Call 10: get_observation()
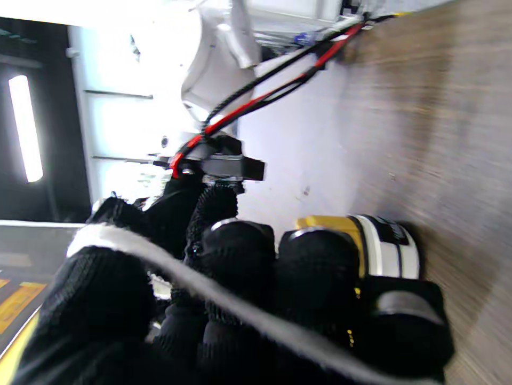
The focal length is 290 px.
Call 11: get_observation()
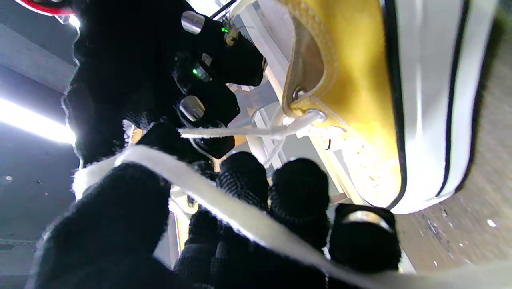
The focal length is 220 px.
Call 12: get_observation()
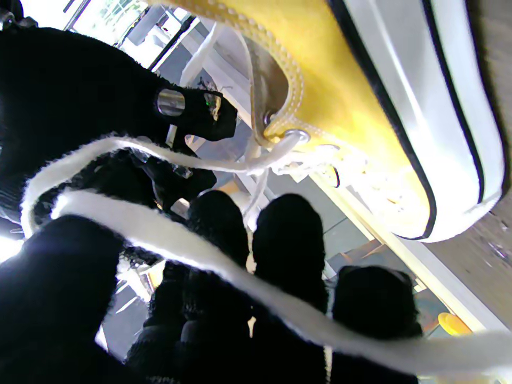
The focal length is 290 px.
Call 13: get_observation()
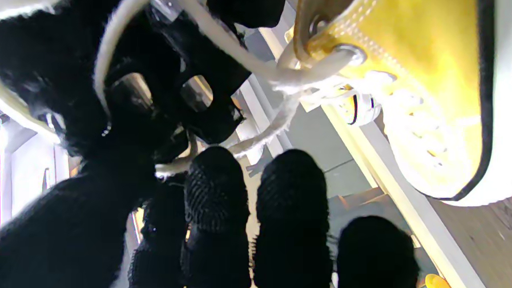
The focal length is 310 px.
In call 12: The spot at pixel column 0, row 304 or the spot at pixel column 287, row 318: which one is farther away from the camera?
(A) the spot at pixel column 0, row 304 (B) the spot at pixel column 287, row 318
B
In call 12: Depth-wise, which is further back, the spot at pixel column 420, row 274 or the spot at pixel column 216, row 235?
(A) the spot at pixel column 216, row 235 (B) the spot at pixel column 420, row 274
B
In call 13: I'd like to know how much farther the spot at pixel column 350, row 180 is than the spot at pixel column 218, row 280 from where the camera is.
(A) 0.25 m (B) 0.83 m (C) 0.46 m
C
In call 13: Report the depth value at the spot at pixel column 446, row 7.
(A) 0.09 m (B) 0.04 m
A
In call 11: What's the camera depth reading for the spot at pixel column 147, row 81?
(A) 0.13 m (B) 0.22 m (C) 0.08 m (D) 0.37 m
A
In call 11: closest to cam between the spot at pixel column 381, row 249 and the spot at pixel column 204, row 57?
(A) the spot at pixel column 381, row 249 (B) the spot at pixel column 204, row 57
A
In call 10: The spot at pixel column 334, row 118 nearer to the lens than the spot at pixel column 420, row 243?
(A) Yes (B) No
B
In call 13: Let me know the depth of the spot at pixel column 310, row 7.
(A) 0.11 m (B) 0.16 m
A
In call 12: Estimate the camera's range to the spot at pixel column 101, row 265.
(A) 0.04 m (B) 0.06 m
B
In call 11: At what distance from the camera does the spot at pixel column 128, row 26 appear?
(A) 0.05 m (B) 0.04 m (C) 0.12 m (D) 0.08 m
C
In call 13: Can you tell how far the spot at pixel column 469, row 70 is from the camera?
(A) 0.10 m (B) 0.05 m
A
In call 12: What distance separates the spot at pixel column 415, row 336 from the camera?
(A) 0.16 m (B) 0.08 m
B
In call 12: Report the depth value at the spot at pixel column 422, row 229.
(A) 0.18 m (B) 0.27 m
A
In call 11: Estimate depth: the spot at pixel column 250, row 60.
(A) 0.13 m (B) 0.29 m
A
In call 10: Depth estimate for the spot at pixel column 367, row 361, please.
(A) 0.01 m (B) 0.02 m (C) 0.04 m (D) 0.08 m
D
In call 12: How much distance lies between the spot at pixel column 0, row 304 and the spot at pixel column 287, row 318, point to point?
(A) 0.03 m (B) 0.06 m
B
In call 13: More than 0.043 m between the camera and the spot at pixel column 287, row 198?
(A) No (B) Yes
B
